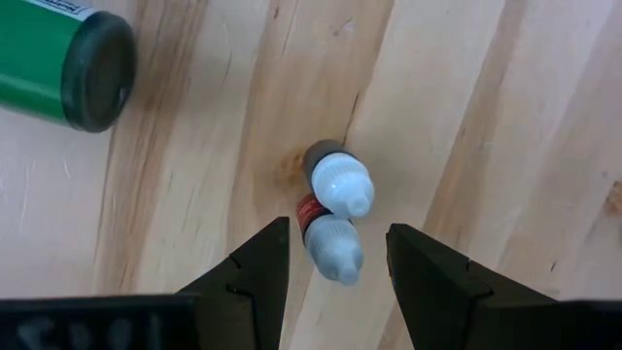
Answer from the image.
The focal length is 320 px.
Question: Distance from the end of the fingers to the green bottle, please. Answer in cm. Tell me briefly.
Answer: Approximately 9.3 centimeters.

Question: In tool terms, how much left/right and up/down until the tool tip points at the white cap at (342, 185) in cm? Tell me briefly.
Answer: Go 0.2 centimeters left and 2.3 centimeters up.

